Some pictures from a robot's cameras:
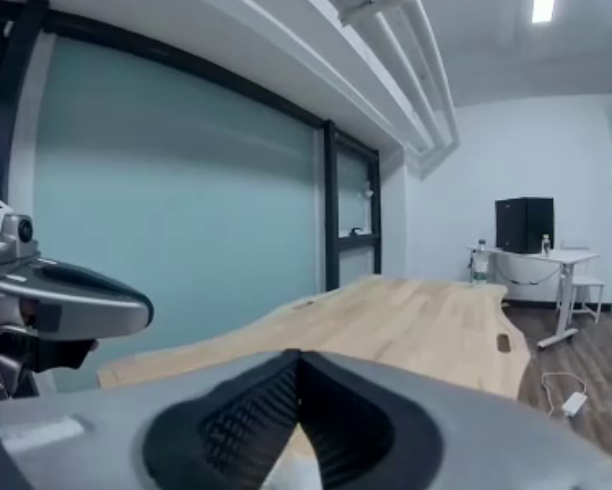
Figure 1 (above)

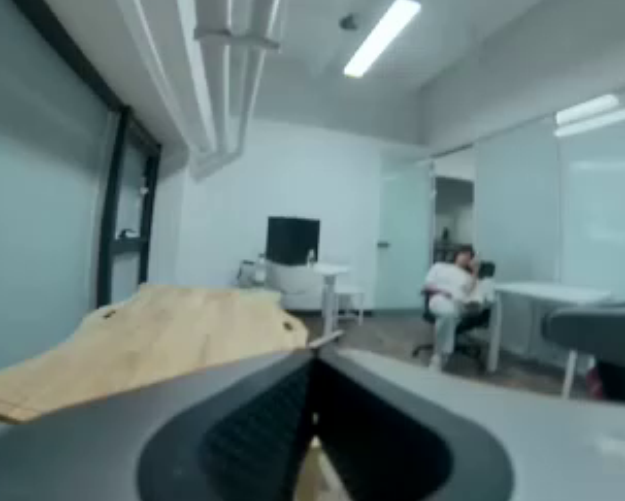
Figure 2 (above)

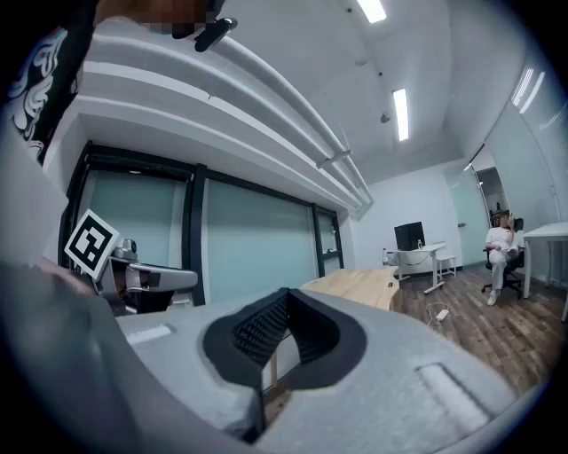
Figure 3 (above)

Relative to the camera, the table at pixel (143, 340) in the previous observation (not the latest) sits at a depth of 88.3 centimetres.
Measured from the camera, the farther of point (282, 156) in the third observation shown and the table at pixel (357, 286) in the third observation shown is point (282, 156) in the third observation shown.
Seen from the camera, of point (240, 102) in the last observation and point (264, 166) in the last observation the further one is point (264, 166) in the last observation.
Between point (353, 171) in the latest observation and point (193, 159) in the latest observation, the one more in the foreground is point (193, 159) in the latest observation.
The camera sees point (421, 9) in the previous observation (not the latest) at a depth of 252.3 centimetres.
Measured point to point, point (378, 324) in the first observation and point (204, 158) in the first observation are 97.5 centimetres apart.
